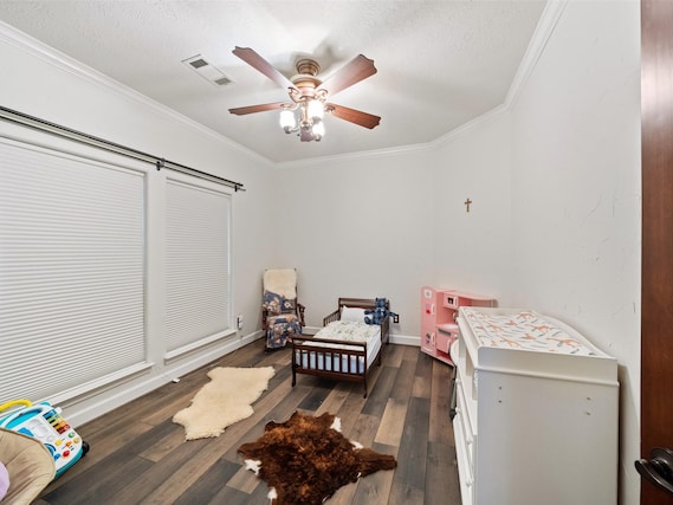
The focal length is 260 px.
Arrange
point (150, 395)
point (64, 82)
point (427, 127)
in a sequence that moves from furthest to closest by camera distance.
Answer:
point (427, 127) → point (150, 395) → point (64, 82)

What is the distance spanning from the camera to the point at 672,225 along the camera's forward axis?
1.47 ft

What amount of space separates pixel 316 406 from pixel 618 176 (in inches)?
94.7

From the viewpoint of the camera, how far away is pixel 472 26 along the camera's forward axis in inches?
63.1

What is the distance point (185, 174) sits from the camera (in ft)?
9.49

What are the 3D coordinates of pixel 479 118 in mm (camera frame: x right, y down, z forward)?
(1549, -1435, 2763)

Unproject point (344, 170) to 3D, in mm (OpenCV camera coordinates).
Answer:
(143, -1214, 3942)

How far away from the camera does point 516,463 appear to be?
0.95 m

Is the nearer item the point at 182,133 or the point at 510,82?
the point at 510,82

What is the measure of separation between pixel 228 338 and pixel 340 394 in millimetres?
1774

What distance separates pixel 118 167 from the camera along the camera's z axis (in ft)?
7.72

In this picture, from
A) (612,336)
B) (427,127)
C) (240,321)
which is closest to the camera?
(612,336)

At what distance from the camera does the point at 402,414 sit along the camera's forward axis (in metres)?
2.11

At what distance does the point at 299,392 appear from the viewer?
2.50 meters

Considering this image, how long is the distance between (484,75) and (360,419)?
2902 mm

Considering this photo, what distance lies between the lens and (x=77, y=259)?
6.93 ft

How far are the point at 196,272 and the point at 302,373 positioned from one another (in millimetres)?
1625

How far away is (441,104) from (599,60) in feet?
5.27

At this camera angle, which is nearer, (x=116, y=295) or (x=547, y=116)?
(x=547, y=116)

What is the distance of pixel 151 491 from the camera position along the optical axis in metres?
1.52

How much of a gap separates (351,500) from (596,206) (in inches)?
73.1

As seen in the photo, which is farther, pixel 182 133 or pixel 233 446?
pixel 182 133

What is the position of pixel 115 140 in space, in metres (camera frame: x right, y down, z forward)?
(-1.83, -0.94, 2.32)
